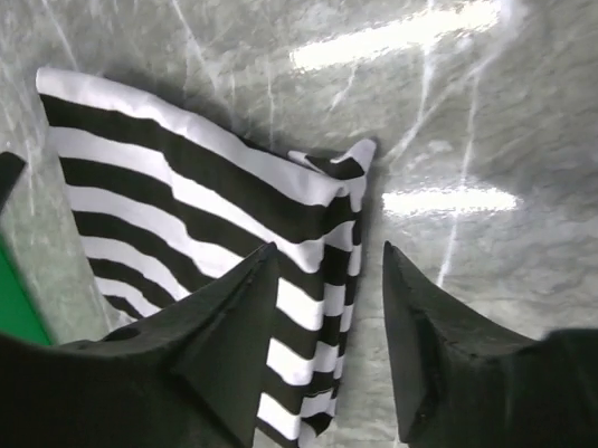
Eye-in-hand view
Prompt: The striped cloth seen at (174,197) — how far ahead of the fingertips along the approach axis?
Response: 2.8 in ahead.

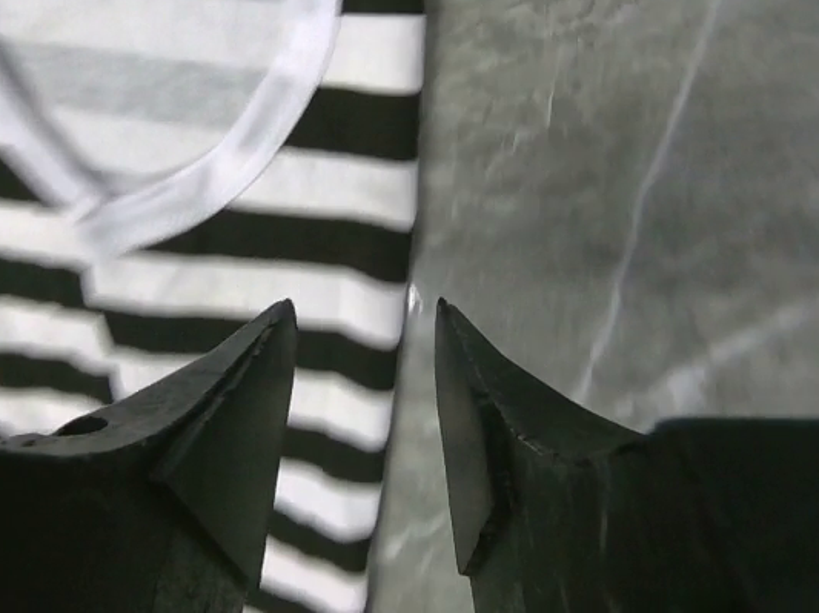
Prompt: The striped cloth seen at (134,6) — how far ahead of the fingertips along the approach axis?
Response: 3.4 in ahead.

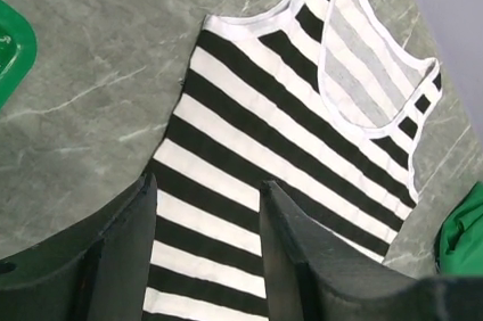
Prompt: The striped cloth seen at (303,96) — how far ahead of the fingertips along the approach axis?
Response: 9.1 in ahead.

